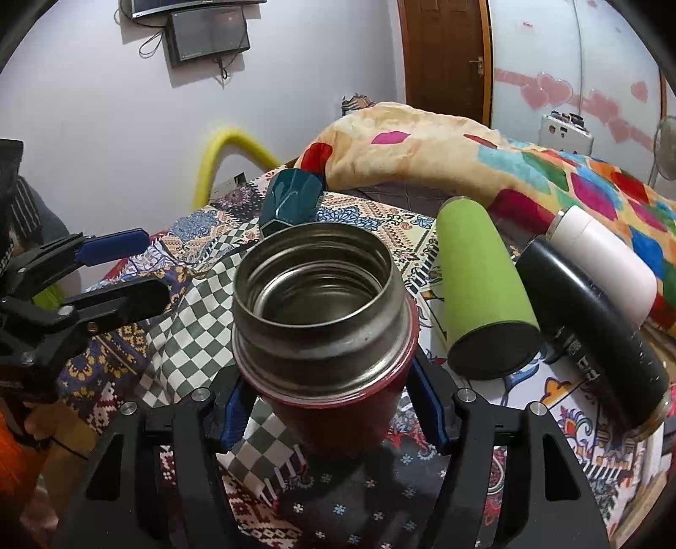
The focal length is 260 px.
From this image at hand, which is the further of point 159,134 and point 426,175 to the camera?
point 159,134

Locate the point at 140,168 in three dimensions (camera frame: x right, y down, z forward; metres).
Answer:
(-0.815, -0.478, 0.829)

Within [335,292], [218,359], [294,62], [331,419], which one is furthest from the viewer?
[294,62]

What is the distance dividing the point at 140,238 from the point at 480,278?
229mm

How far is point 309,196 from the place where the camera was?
11.46 inches

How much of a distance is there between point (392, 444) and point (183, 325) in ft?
0.649

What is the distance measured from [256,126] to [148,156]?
2.020 feet

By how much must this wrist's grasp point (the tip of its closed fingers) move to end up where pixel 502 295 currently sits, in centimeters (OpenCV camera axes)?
(10.1, -2.7, 0.2)

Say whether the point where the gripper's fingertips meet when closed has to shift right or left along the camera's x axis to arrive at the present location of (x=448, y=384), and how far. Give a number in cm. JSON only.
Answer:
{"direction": "right", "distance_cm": 4.0}

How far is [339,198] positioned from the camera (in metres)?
0.384

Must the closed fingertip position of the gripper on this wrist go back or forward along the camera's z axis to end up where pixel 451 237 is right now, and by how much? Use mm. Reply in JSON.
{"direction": "forward", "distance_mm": 75}

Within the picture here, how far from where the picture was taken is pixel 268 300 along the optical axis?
0.339 ft

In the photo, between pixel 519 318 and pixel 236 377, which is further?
pixel 519 318

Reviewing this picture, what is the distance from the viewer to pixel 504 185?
1.286 ft

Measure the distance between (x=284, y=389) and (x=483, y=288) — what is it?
0.433 feet

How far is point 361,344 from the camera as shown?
67 mm

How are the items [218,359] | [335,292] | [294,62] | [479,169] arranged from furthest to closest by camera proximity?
[294,62], [479,169], [218,359], [335,292]

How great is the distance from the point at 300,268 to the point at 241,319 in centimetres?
4.0

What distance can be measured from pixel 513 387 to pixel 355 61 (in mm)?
2287

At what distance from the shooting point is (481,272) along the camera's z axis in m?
0.153

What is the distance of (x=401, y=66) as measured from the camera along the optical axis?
194.5 cm

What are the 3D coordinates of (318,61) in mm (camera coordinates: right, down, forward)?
(-79, -1456, 1293)

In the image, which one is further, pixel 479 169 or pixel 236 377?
pixel 479 169

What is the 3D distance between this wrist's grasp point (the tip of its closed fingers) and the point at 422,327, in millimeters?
100

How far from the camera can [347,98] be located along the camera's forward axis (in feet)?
5.170

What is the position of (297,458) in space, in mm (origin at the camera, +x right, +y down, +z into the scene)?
(-21, 111, 134)

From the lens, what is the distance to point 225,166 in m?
1.180
